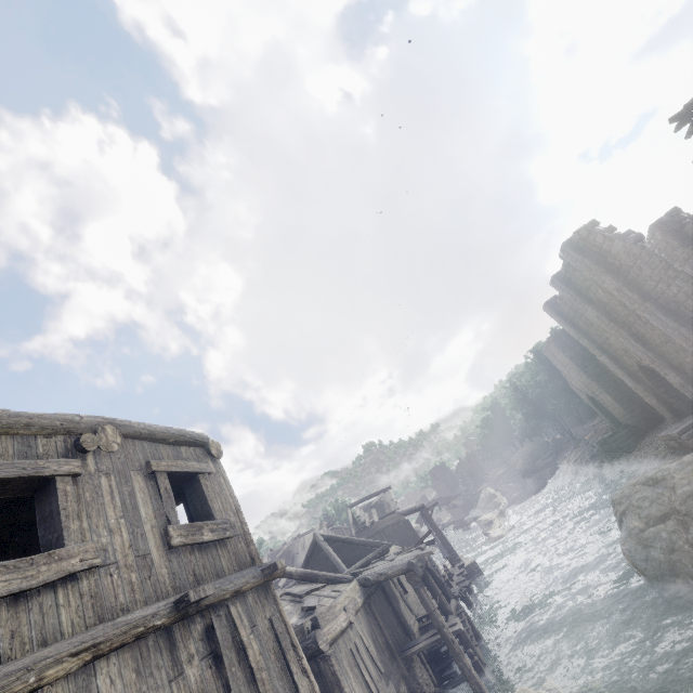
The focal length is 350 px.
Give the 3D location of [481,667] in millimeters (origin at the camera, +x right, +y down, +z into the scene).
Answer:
(5301, 12624, 13625)

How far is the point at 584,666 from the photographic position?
38.8 ft

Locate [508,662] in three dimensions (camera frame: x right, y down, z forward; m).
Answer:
(6.76, 13.17, 14.46)

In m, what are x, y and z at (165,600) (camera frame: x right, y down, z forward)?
(-2.28, 3.20, 4.36)

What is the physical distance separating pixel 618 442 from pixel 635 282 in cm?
1825

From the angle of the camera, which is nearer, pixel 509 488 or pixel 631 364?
pixel 631 364

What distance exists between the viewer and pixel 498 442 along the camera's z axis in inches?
2677

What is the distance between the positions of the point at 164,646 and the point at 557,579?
22433 mm

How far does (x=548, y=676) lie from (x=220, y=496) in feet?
47.3

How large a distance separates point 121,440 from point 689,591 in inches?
659

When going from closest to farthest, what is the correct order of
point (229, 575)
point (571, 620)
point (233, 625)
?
point (233, 625) → point (229, 575) → point (571, 620)

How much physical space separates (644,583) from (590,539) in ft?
27.1

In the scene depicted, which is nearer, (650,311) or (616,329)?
(650,311)

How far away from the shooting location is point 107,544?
4.32 m

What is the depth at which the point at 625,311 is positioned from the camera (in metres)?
21.5

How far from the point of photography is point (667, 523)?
11.9 metres

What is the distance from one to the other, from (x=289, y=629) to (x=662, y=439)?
28294 mm

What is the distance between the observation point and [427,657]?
50.4 ft

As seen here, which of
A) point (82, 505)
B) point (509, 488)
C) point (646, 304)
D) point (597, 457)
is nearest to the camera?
point (82, 505)

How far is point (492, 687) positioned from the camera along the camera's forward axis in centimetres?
1330

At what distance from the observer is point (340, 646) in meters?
10.6

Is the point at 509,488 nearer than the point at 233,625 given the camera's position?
No

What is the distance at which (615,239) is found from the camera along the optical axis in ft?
59.7
